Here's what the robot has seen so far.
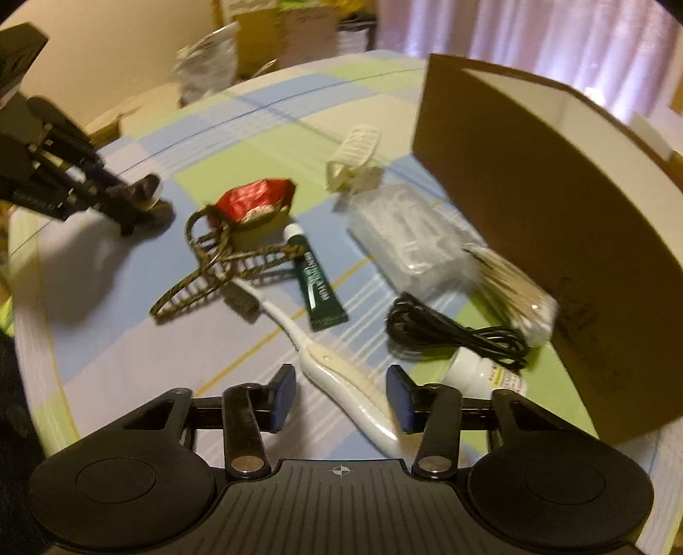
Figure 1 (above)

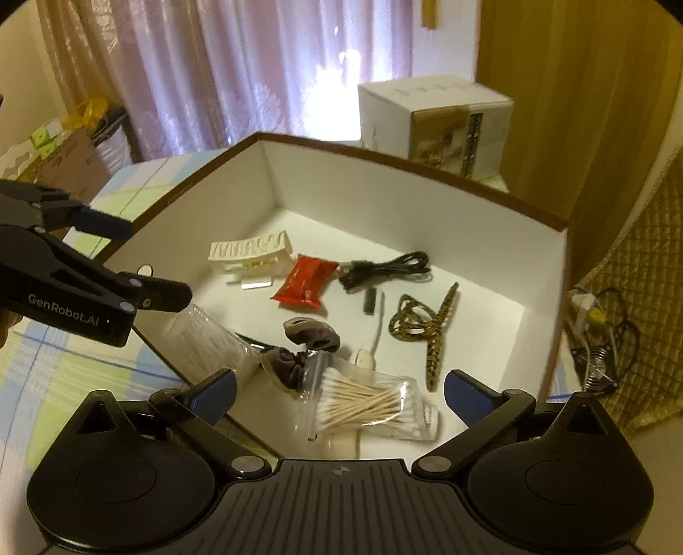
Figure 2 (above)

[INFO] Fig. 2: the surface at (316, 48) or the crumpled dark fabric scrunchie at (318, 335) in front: The crumpled dark fabric scrunchie at (318, 335).
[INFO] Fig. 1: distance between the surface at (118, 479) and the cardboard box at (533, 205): 24.3 cm.
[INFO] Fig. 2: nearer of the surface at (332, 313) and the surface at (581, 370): The surface at (332, 313).
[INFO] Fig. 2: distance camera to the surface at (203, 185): 30.1 cm.
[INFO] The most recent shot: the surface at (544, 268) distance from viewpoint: 23.9 cm.
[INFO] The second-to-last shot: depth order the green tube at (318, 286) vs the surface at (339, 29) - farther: The surface at (339, 29).
